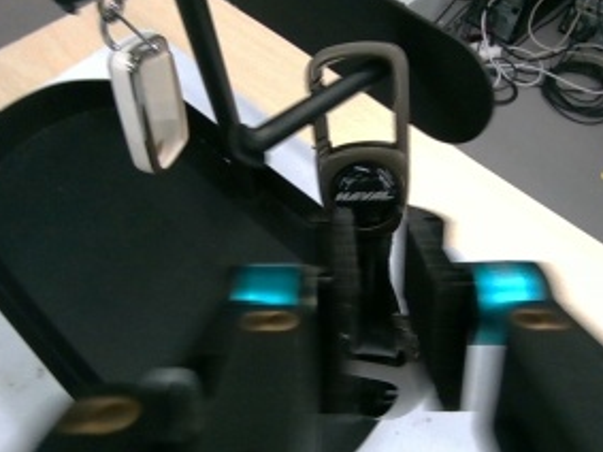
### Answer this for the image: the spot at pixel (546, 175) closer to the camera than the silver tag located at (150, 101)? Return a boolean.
False

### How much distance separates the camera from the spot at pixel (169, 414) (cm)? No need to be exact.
6 cm

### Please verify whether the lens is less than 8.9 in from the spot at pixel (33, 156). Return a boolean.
False

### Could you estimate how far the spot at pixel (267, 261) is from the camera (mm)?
276 mm

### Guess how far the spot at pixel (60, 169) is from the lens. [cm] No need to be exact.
31 cm

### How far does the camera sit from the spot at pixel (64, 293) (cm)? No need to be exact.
27 cm

